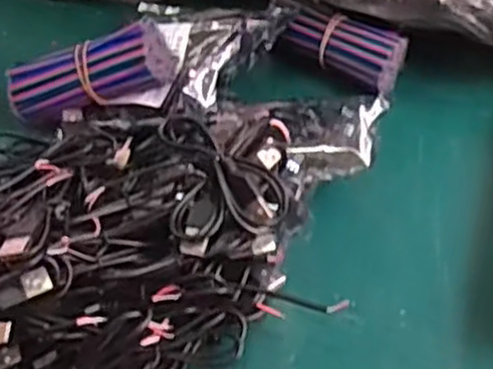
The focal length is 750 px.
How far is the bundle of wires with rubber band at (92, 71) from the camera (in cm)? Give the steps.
Edge pixels: (10, 106), (168, 46)
True size ≈ 10.8 cm
Size in the image = sqrt((168 - 10)^2 + (106 - 46)^2) = 169 px
Depth = focal length * true size / size in the image = 750 * 10.8 / 169 = 47.9 cm
